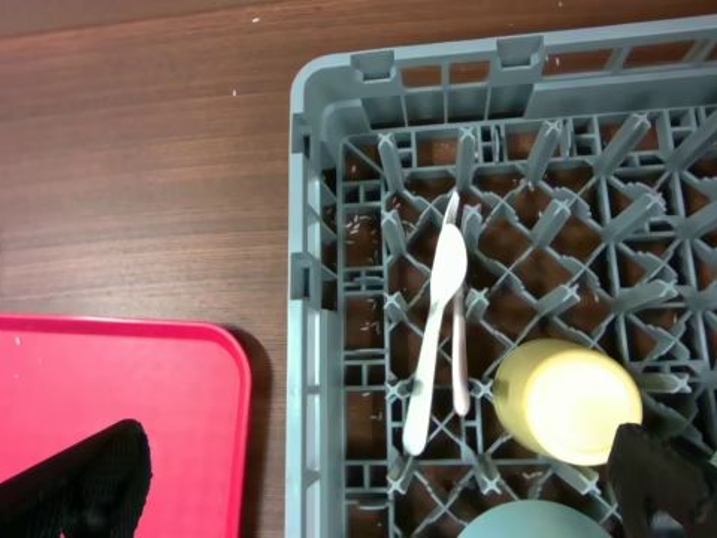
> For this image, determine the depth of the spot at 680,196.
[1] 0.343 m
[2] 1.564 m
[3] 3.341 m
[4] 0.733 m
[1]
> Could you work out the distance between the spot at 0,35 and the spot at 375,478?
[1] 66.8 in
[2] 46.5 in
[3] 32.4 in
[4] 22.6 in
[4]
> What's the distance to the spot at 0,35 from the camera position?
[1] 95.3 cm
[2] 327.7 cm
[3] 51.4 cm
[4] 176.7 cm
[3]
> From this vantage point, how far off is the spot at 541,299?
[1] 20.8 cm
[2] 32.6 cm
[2]
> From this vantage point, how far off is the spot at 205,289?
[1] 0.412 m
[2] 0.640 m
[1]
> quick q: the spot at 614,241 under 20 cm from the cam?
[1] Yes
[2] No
[2]
